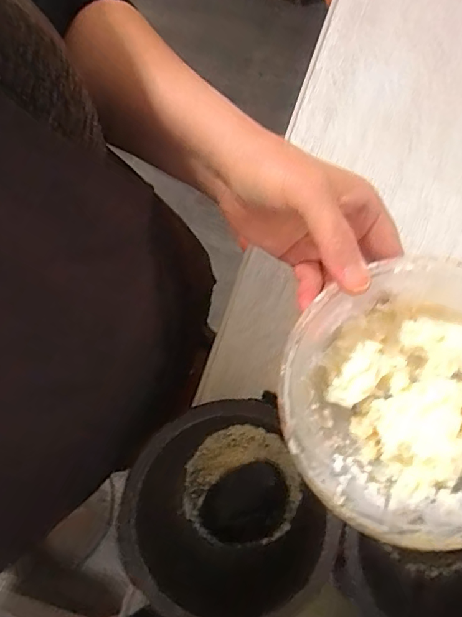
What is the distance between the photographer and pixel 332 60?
45.4 cm

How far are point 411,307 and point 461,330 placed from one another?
0.031 meters

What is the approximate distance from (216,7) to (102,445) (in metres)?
1.659

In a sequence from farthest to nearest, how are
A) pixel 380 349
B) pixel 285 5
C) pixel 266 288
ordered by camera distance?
pixel 285 5
pixel 266 288
pixel 380 349

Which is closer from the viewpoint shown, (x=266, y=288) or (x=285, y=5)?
(x=266, y=288)

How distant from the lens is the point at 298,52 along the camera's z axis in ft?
5.050

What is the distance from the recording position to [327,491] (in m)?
0.255

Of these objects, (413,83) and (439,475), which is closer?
(439,475)

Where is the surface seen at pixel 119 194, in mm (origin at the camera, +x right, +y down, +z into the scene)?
(-53, -56, 239)

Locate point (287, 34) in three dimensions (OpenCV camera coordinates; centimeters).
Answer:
(18.6, -88.3, 150.9)

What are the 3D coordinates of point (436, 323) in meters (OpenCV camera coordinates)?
(0.122, 0.009, 0.272)

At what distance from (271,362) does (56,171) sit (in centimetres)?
25.6

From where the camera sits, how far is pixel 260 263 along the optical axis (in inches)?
17.21

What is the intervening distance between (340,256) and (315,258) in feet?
0.222

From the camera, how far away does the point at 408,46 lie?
17.43 inches

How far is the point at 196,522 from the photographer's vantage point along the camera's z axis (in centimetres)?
39.6

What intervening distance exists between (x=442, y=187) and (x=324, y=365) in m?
0.241

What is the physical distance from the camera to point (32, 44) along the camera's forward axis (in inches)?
7.62

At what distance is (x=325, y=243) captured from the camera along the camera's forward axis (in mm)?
248

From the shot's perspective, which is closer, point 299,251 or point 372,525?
point 372,525

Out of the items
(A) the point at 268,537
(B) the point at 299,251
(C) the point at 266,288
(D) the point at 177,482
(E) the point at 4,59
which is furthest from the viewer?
(D) the point at 177,482

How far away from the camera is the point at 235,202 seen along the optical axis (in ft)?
0.973

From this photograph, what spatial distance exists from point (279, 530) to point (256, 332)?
0.163 m
